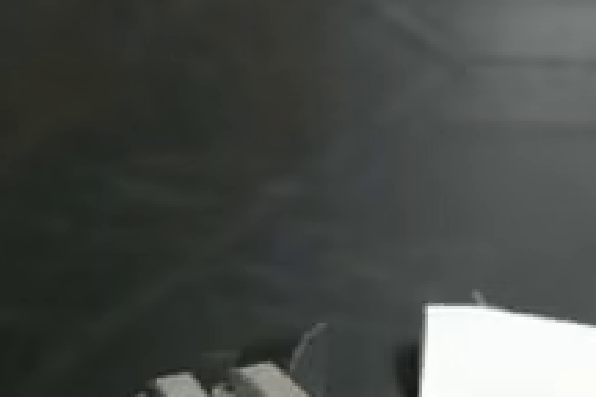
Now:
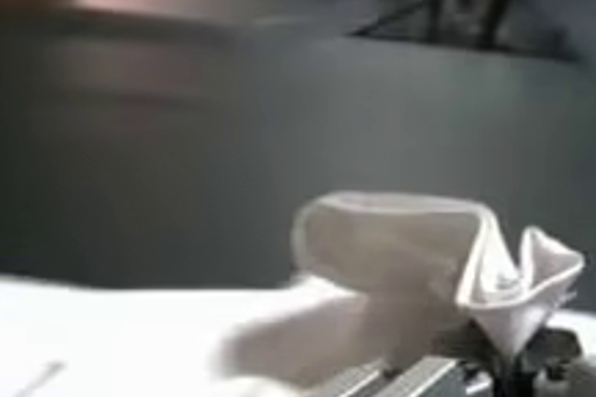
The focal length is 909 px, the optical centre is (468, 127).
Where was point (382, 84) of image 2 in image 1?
out of view
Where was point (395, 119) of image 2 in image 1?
out of view
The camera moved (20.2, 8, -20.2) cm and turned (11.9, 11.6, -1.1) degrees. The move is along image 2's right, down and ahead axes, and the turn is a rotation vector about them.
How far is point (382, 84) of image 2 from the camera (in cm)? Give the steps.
In image 1: out of view, so can't triangulate
Depth ≈ 57.8 cm
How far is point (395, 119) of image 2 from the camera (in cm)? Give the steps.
In image 1: out of view, so can't triangulate
Depth ≈ 54.0 cm
